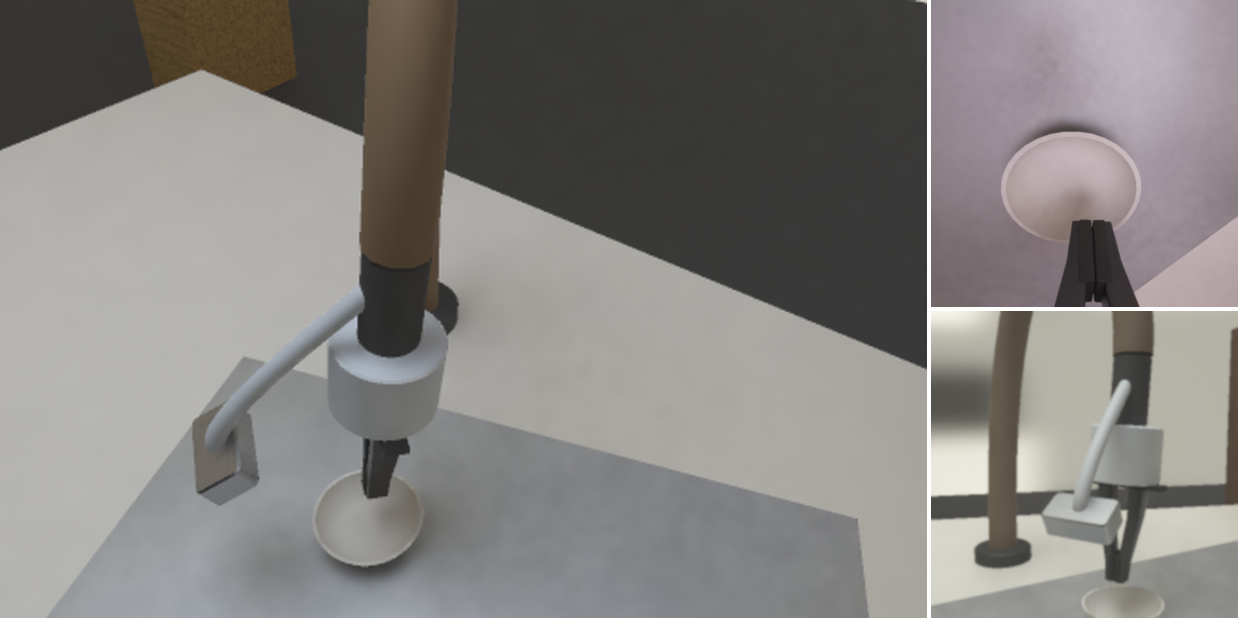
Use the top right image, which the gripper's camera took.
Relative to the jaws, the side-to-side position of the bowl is 14 millimetres left.
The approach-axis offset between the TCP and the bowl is 39 millimetres.
